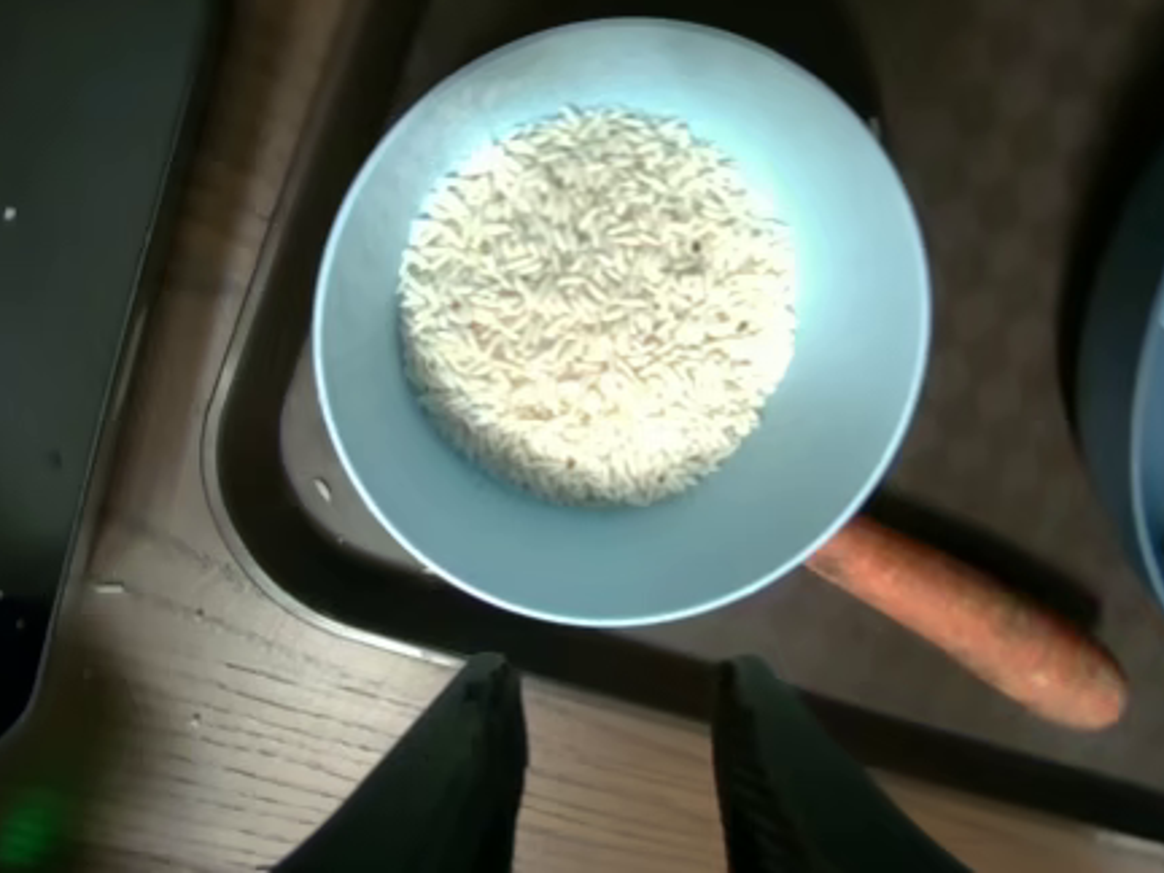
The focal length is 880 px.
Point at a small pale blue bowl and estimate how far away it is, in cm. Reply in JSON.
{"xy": [604, 567], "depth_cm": 19.7}
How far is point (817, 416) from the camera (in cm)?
19.7
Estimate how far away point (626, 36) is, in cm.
16.5
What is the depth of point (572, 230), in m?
0.19
